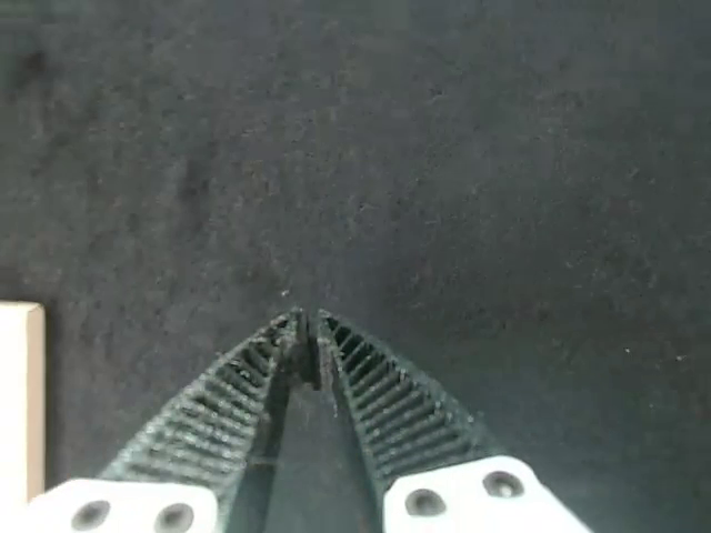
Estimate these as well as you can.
| the point at 602,454 z-depth (millimeters) | 153 |
| more distant: the point at 168,423 or the point at 34,394 | point at 34,394 |
| straight-line distance the point at 602,454 to the point at 168,423 (millimeters) | 129 |
| the point at 612,361 distance from viewpoint (millimeters) | 151 |
| the point at 34,394 → the point at 612,361 length (millimeters) | 171 |
| straight-line distance the point at 486,198 to the point at 439,36 (millimeters) | 48 |
| the point at 486,198 depth estimate (millimeters) | 147 |
